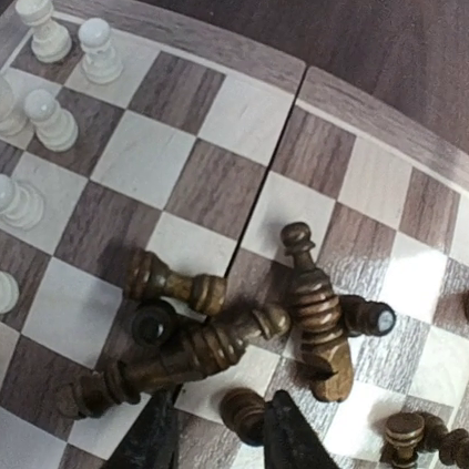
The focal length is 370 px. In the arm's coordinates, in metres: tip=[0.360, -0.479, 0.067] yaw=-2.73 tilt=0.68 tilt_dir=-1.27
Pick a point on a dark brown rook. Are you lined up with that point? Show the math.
Dark brown rook: at (152, 279)
Spot straight below the gripper: (214, 387)
Offset right in the picture ~ -0.020 m
Offset up in the picture ~ 0.036 m
Picture right, in the arm's axes = (cos(yaw), sin(yaw)) = (cos(-2.73), sin(-2.73)) = (-0.916, -0.400)
Picture up, in the arm's axes = (-sin(yaw), cos(yaw)) = (0.400, -0.916)
Move = offset right * picture right + offset up * picture up = -0.020 * (-0.916, -0.400) + 0.036 * (0.400, -0.916) = (0.033, -0.025) m
Goal = tip + move = (0.360, -0.479) + (0.033, -0.025) = (0.393, -0.504) m
Distance to move = sqrt(0.033**2 + (-0.025)**2) = 0.041 m
Lined up (within 0.02 m)? 0.041 >= 0.02, so no
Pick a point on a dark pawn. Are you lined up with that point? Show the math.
Dark pawn: at (368, 318)
Spot straight below the gripper: (214, 387)
Offset right in the picture ~ 0.045 m
Offset up in the picture ~ 0.024 m
Picture right, in the arm's axes = (cos(yaw), sin(yaw)) = (cos(-2.73), sin(-2.73)) = (-0.916, -0.400)
Picture up, in the arm's axes = (-sin(yaw), cos(yaw)) = (0.400, -0.916)
Move = offset right * picture right + offset up * picture up = 0.045 * (-0.916, -0.400) + 0.024 * (0.400, -0.916) = (-0.032, -0.040) m
Goal = tip + move = (0.360, -0.479) + (-0.032, -0.040) = (0.328, -0.519) m
Distance to move = sqrt((-0.032)**2 + (-0.040)**2) = 0.051 m
Lined up (within 0.02 m)? 0.051 >= 0.02, so no
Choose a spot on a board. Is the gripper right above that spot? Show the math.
Board: at (218, 142)
Spot straight below the gripper: (214, 387)
Offset right in the picture ~ 0.000 m
Offset up in the picture ~ 0.088 m
Picture right, in the arm's axes = (cos(yaw), sin(yaw)) = (cos(-2.73), sin(-2.73)) = (-0.916, -0.400)
Picture up, in the arm's axes = (-sin(yaw), cos(yaw)) = (0.400, -0.916)
Move = offset right * picture right + offset up * picture up = 0.000 * (-0.916, -0.400) + 0.088 * (0.400, -0.916) = (0.035, -0.081) m
Goal = tip + move = (0.360, -0.479) + (0.035, -0.081) = (0.395, -0.560) m
Distance to move = sqrt(0.035**2 + (-0.081)**2) = 0.088 m
Lined up (within 0.02 m)? 0.088 >= 0.02, so no
